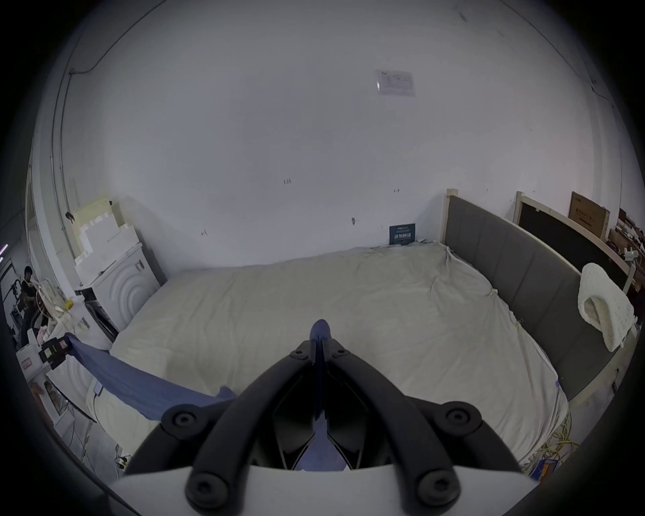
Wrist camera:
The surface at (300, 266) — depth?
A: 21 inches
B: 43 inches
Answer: B
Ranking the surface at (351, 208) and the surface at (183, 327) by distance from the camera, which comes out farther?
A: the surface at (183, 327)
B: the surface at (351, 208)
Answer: B
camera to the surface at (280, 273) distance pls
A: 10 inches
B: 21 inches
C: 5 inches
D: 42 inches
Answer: D
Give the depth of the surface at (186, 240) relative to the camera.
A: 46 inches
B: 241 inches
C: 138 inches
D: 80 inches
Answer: A
